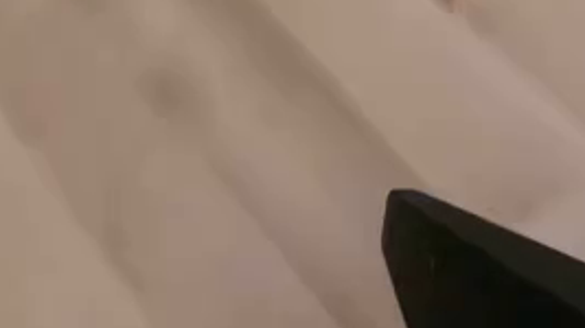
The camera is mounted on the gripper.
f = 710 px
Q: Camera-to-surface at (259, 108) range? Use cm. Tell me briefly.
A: Approximately 24 cm.
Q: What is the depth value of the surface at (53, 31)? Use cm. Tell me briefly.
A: The surface at (53, 31) sits about 25 cm away.
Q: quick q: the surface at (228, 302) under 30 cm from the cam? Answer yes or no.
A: Yes
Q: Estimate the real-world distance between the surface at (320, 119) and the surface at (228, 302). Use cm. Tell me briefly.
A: About 7 cm, straight-line.
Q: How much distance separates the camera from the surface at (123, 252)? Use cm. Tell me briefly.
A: 24 cm, roughly.
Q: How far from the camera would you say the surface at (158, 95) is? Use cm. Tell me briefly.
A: I'd estimate 24 cm.
